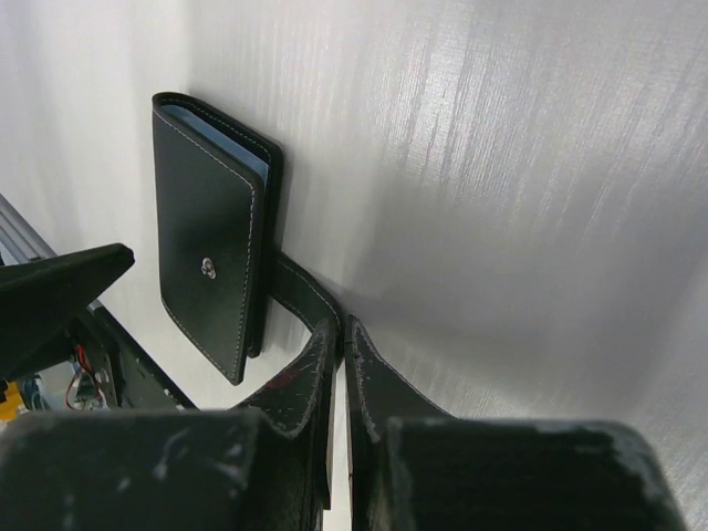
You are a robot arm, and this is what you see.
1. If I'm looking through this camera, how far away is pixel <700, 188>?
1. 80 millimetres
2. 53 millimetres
1
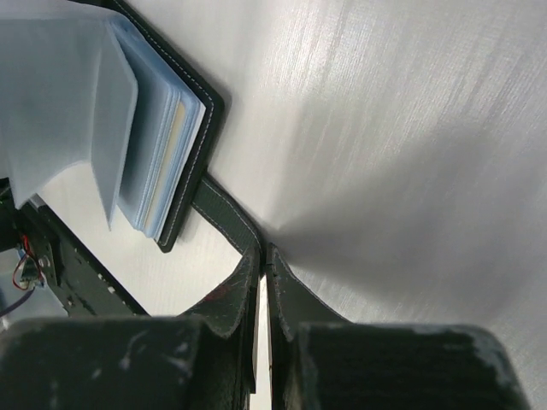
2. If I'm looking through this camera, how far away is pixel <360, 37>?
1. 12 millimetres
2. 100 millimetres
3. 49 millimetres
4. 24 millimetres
2
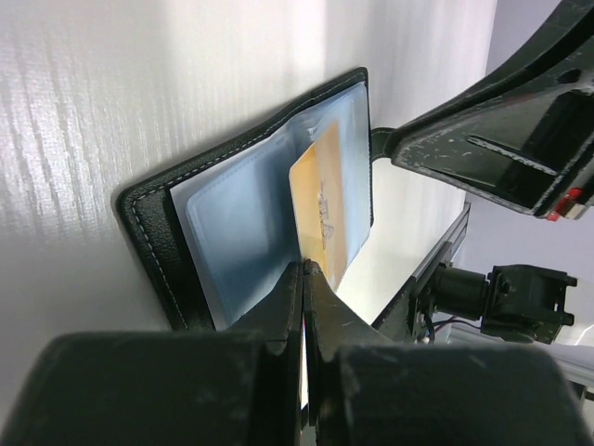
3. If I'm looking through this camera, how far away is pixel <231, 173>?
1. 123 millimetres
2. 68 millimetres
1
